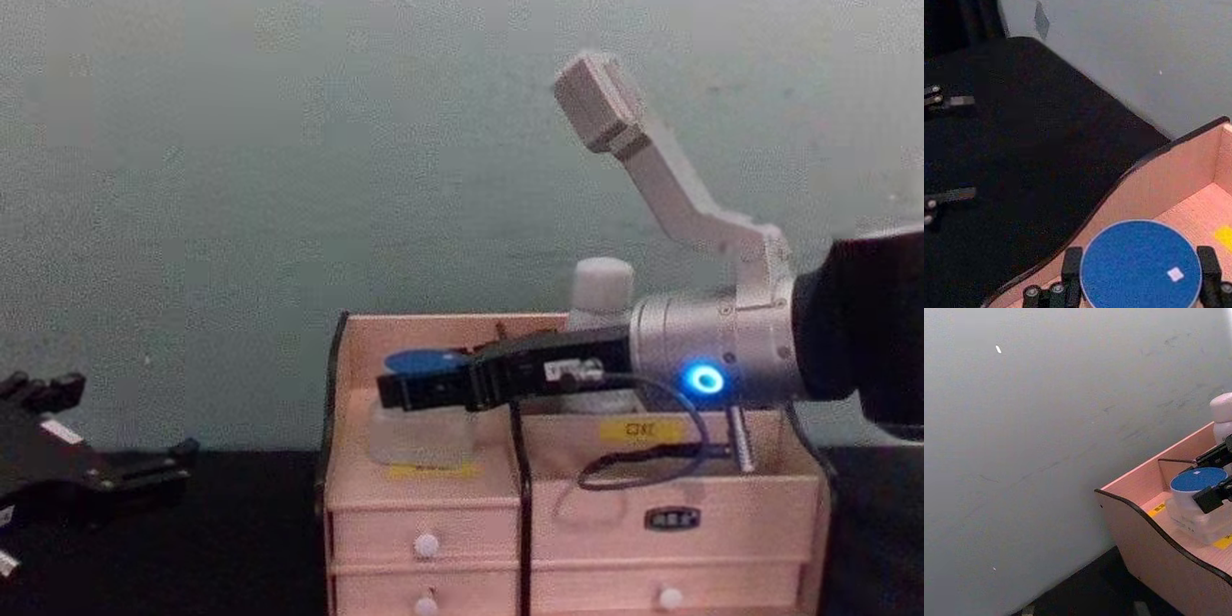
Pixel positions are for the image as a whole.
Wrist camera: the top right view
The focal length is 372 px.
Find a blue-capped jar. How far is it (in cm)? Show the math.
Pixel: (1140, 273)
Opposite edges: (1080, 275), (1201, 275)
Apparent size = 1201 - 1080 = 121 px
Actual size ≈ 4.6 cm
Depth = focal length · actual size / apparent size = 372 · 4.6 / 121 = 14.1 cm
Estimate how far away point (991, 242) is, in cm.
34.8
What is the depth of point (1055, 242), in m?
0.348
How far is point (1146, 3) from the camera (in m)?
0.405
